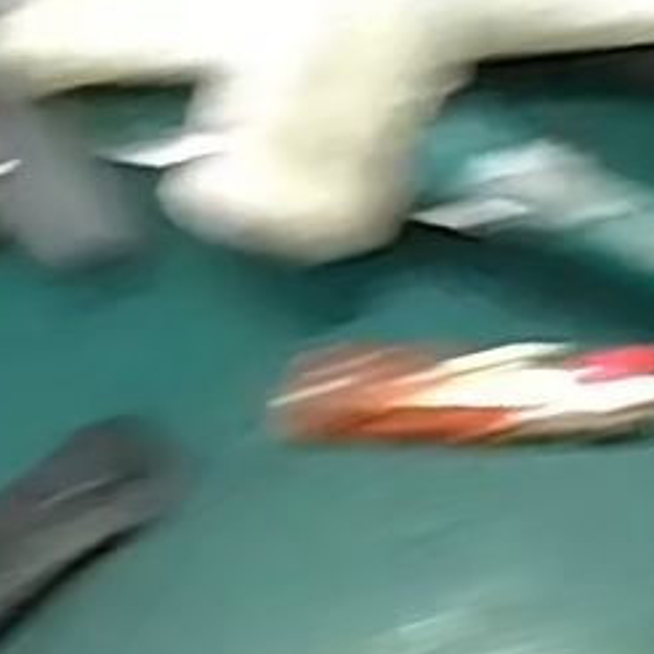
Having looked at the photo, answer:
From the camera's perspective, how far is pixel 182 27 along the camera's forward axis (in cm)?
43.6

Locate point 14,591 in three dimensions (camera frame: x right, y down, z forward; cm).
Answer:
(-7.3, 6.2, 39.3)

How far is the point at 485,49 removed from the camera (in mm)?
423

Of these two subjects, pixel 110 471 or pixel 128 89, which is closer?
pixel 110 471

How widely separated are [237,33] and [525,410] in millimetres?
122

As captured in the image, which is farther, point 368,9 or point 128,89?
point 128,89

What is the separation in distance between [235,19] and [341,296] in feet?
0.251

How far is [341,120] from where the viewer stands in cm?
41.1

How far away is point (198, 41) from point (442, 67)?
65mm

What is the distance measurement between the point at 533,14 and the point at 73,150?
0.422 ft

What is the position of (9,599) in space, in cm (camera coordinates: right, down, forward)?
(-7.4, 6.4, 39.2)

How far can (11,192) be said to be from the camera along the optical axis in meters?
0.441

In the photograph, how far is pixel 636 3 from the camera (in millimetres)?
432

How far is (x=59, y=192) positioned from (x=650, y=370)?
0.163m

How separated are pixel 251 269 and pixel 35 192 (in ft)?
0.200

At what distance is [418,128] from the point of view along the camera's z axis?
41.7 centimetres

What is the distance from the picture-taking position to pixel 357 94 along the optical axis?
0.410 metres

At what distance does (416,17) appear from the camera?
409mm

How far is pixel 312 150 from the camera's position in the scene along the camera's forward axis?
0.412 m

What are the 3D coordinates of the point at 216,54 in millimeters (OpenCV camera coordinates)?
(-28, -70, 428)
